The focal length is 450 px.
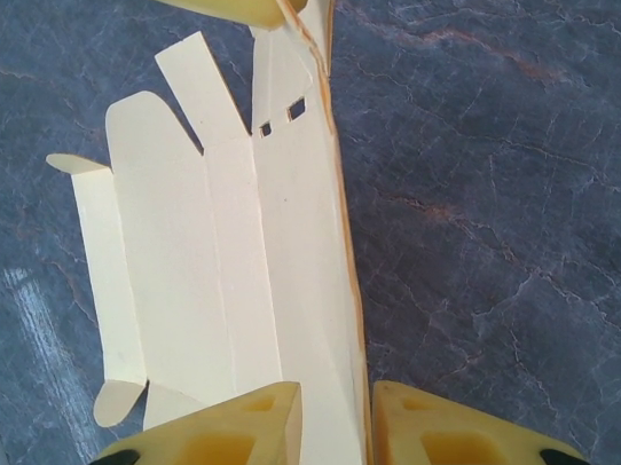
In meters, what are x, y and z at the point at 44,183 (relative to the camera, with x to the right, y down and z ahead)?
(-0.213, -0.039, 0.369)

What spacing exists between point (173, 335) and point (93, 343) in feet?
0.251

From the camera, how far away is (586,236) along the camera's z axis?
233 mm

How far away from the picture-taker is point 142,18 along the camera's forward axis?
360 mm

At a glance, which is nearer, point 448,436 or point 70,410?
point 448,436

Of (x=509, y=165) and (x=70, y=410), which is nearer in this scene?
(x=509, y=165)

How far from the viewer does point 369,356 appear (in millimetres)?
262

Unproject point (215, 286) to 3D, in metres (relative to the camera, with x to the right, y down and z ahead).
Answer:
(-0.058, 0.033, 0.278)

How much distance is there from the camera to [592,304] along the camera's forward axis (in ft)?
0.746

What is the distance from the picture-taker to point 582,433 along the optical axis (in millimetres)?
221

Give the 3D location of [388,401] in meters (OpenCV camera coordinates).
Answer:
(0.014, 0.031, 0.081)

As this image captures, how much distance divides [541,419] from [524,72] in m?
0.195

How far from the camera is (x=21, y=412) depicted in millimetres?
343

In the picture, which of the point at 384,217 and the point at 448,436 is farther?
the point at 384,217

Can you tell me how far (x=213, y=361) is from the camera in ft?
0.921

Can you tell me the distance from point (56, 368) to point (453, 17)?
1.208 ft

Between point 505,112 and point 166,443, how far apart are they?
254 millimetres

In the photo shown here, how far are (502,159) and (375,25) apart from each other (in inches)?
4.83

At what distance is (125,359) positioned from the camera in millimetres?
317

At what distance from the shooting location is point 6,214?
378mm

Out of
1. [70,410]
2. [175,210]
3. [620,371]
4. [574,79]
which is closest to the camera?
[620,371]

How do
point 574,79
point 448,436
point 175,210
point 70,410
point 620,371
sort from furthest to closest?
point 70,410 > point 175,210 > point 574,79 > point 620,371 > point 448,436

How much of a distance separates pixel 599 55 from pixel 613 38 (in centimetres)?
1.2
